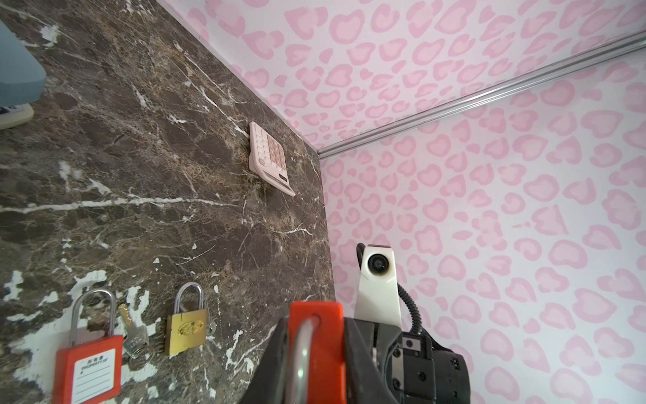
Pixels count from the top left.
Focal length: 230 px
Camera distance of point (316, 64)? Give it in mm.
539 mm.
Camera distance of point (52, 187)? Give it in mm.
205 mm.
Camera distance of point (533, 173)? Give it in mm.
631 mm.
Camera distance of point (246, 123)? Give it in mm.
489 mm.
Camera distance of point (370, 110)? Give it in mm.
722 mm.
